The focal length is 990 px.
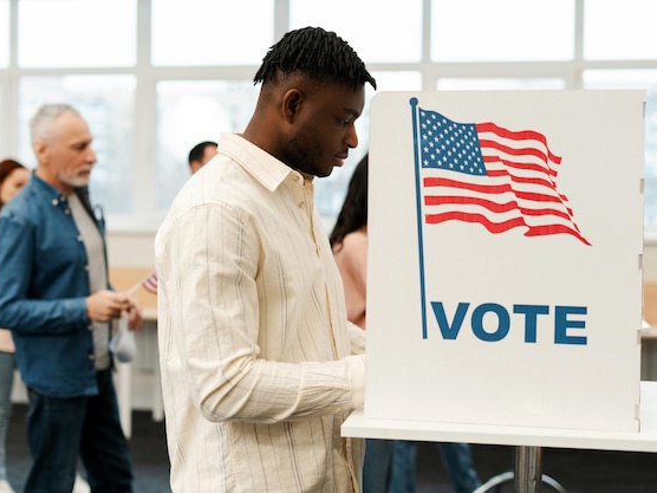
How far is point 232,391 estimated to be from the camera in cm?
142

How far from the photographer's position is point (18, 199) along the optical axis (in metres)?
2.97

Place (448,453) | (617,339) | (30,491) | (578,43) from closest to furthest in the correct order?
(617,339), (30,491), (448,453), (578,43)

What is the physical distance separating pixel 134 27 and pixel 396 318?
559 cm

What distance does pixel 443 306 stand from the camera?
1.39m

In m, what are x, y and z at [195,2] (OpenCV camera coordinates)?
(-0.88, -1.62, 6.55)

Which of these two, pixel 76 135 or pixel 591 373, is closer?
pixel 591 373

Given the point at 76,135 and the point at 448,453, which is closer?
the point at 76,135

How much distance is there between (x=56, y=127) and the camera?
3.05 metres

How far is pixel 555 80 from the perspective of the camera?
19.9 feet

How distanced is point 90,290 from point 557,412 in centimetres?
200

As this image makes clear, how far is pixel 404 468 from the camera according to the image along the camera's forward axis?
3716 mm

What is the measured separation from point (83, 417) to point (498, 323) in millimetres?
1902

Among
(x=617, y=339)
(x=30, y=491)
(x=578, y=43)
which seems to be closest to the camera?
(x=617, y=339)

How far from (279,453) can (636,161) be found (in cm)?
69

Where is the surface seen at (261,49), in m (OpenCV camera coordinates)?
(-0.44, -1.29, 6.46)

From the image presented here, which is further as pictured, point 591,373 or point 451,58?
point 451,58

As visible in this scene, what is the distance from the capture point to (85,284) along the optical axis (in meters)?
3.02

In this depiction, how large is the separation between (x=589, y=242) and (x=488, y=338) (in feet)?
0.63

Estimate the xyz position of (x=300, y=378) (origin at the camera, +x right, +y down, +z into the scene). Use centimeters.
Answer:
(-4, 19, 145)

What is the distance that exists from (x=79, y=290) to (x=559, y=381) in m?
1.95

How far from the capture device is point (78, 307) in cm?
289

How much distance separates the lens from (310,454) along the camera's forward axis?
1574mm
